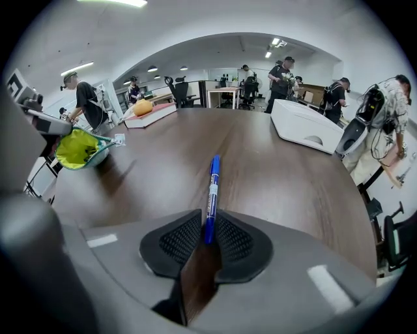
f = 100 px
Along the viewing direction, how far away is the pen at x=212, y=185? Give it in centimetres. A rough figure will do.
14

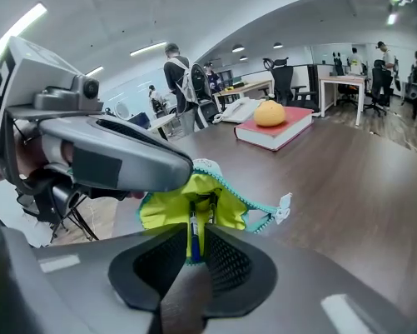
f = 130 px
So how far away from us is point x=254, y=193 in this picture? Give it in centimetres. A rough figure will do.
24

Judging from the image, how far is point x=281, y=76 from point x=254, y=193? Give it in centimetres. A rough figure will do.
249

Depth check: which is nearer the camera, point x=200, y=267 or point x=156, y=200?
point x=156, y=200

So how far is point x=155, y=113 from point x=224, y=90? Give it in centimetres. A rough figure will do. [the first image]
261

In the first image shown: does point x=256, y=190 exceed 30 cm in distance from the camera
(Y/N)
N

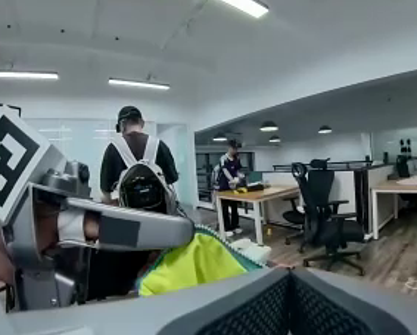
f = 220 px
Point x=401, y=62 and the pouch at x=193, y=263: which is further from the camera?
point x=401, y=62

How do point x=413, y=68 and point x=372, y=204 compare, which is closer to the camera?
point x=413, y=68

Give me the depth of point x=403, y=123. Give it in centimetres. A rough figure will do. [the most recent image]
385

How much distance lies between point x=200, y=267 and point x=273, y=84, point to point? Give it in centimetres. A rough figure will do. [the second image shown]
311

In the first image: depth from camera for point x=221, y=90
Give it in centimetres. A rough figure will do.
226

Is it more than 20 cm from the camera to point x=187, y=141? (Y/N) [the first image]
Y

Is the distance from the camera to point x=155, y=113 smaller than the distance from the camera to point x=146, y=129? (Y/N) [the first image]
N

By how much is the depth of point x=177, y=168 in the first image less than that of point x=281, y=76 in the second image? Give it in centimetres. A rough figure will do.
155

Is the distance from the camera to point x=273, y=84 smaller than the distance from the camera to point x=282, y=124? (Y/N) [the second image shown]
N

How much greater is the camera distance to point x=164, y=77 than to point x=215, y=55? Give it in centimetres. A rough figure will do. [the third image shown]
72

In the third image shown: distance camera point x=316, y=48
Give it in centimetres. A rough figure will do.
277

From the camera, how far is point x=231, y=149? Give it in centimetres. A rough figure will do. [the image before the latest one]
41

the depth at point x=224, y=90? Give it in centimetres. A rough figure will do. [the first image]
227

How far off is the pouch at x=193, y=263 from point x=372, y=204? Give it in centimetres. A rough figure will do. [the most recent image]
298

